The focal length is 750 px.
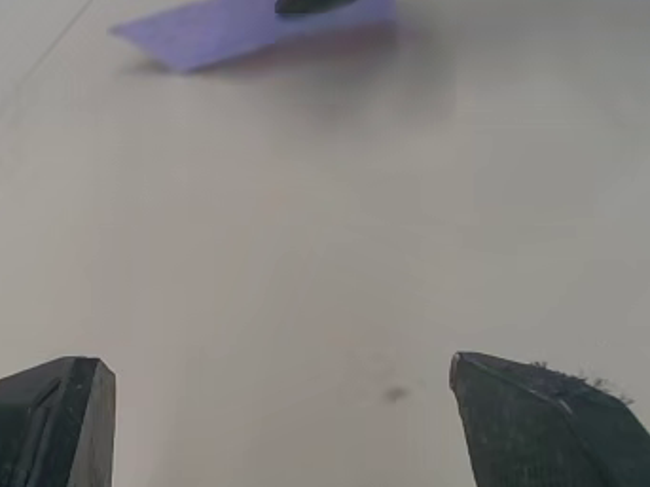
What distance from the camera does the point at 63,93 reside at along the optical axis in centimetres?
38.8

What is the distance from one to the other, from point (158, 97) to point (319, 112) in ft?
0.279

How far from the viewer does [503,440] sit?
0.286ft

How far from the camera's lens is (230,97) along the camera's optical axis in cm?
36.0

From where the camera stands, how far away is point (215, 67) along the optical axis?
38.2 cm

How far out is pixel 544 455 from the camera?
76mm

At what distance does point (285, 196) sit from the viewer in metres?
0.303

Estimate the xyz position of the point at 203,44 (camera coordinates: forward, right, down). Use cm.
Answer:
(38.6, -6.2, -10.1)

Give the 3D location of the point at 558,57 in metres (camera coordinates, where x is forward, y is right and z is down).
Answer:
(0.354, 0.100, -0.080)

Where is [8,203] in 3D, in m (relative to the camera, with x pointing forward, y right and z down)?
(0.322, -0.141, -0.019)

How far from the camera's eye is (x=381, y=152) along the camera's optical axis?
31.7cm

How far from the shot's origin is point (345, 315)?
0.836 feet

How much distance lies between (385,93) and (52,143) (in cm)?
15.9

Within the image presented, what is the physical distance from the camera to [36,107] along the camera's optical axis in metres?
0.383

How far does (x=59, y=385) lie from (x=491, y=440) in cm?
5.0

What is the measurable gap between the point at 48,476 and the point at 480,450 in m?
0.054
